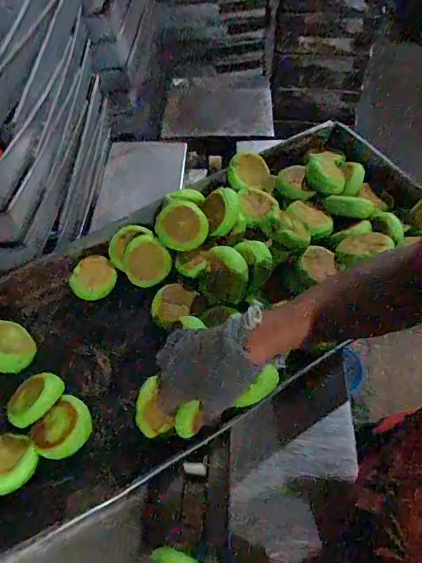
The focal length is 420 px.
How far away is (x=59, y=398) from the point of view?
0.575 m

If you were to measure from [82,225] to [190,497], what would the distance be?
48.4 cm

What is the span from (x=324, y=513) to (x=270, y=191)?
50.3 cm

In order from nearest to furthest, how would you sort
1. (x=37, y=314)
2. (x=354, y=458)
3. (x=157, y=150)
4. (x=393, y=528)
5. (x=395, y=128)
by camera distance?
(x=393, y=528), (x=354, y=458), (x=37, y=314), (x=395, y=128), (x=157, y=150)

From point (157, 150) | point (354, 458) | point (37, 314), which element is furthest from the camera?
point (157, 150)

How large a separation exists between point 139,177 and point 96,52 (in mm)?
387

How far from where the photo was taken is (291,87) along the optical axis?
86.2 centimetres

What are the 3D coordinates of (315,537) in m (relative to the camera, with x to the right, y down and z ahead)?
(0.122, 0.301, 0.491)

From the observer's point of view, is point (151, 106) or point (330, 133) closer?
point (330, 133)

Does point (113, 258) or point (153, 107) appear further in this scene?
point (153, 107)

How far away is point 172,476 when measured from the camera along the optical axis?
539 millimetres

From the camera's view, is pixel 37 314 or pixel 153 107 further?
pixel 153 107

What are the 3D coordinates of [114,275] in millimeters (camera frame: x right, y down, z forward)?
(-158, -10, 682)

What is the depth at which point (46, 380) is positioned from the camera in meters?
0.580

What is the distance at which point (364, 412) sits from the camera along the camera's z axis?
56.6 centimetres

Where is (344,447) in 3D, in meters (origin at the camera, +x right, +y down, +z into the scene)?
(0.178, 0.220, 0.555)

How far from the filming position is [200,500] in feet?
1.704

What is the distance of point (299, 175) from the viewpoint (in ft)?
2.510

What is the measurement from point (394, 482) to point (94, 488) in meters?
0.380

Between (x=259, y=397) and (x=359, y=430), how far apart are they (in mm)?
150

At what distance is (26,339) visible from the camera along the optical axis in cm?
63.1

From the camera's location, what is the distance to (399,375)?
1.823ft

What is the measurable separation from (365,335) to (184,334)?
9.57 inches
